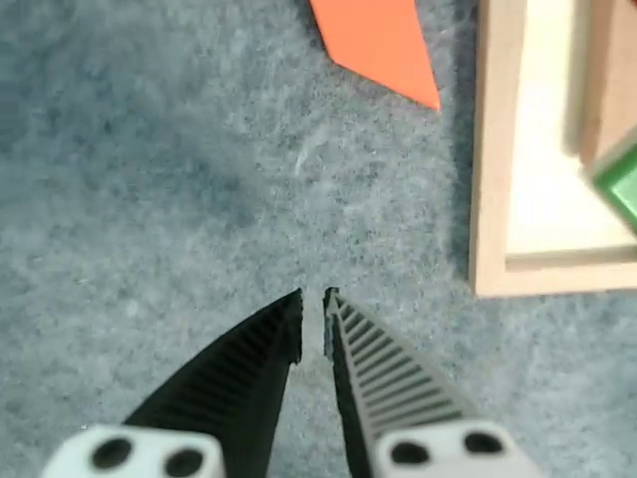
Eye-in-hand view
Which one is less deep in the scene, the square wooden tray seen at (x=493, y=149) or the spot at (x=228, y=309)? Use a full sentence.

Looking at the square wooden tray seen at (x=493, y=149) and the spot at (x=228, y=309), what sits nearer the lens is the square wooden tray seen at (x=493, y=149).

Which is the more faraway one, the green square seen at (x=622, y=183) or the spot at (x=71, y=238)? Use a full sentence.

Ranking the green square seen at (x=622, y=183) and the spot at (x=71, y=238) by depth, the farther comes out as the spot at (x=71, y=238).

Is the spot at (x=89, y=295) at less than 300 millimetres from the camera? Reply YES or NO.

YES.

